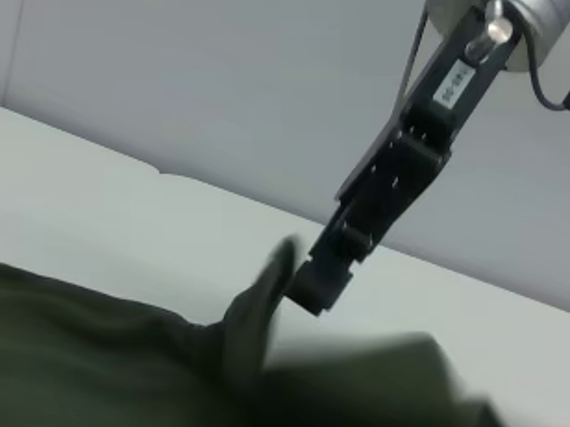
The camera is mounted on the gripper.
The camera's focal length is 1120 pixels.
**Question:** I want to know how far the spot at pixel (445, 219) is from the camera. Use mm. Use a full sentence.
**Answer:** The distance from the camera to the spot at pixel (445, 219) comes out to 931 millimetres.

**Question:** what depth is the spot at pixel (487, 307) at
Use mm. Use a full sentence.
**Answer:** From where the picture was taken, the spot at pixel (487, 307) is about 858 millimetres away.

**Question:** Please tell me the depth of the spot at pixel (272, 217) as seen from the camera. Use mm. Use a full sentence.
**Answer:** The distance from the camera to the spot at pixel (272, 217) comes out to 946 millimetres.

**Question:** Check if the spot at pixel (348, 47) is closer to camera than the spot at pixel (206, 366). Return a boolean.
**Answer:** False

